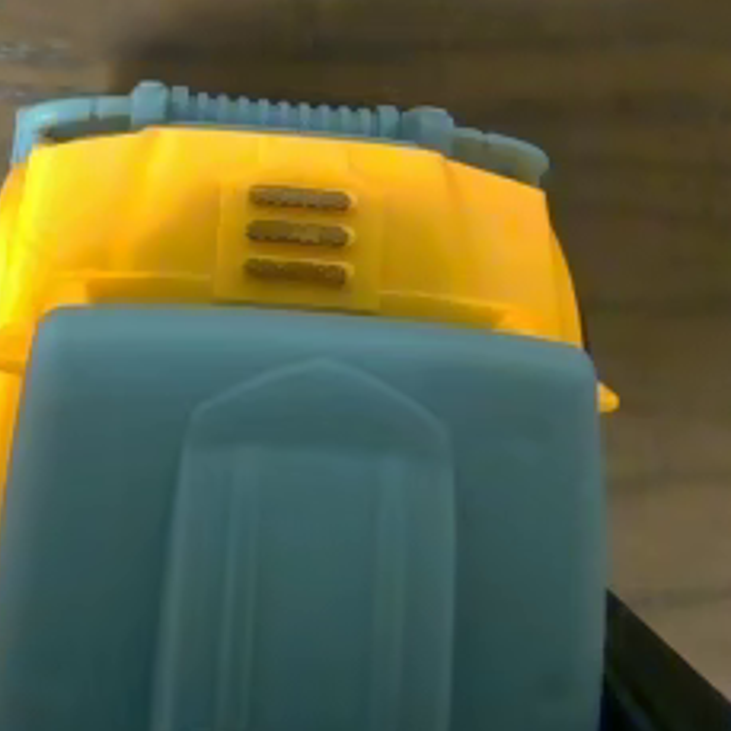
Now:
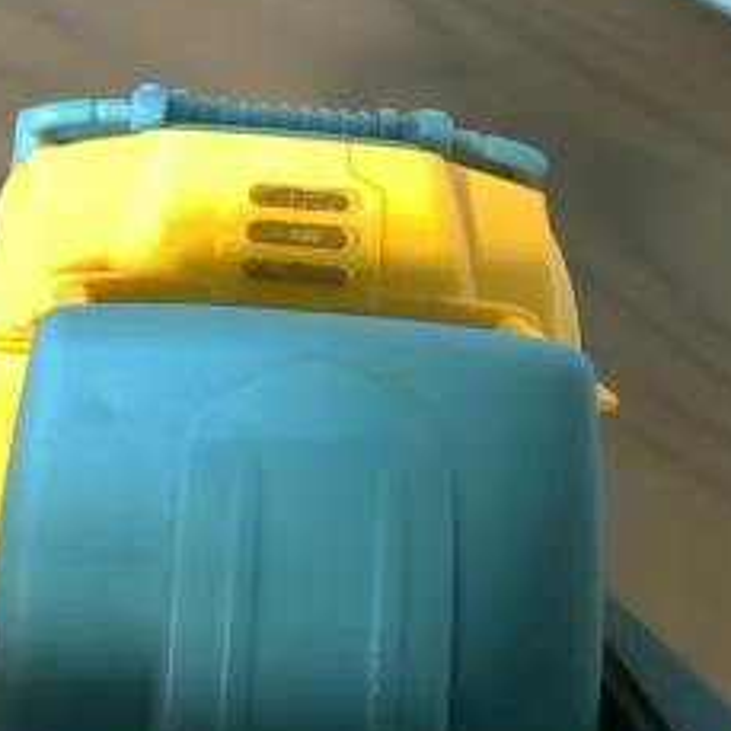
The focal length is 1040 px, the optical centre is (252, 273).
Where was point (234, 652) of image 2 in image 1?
moved
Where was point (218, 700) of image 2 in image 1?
moved
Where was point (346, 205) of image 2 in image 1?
moved
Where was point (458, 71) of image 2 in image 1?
out of view
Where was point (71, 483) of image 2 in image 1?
moved
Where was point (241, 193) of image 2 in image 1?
moved
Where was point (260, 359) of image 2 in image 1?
moved
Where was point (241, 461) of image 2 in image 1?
moved
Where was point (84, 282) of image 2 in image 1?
moved
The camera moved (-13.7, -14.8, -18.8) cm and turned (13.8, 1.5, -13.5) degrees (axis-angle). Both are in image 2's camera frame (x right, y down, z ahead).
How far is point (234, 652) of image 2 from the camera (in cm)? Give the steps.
Same point in image 1: it moved, so can't triangulate
Depth by eye ≈ 6.5 cm
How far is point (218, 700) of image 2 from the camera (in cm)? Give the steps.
Same point in image 1: it moved, so can't triangulate
Depth by eye ≈ 6.5 cm
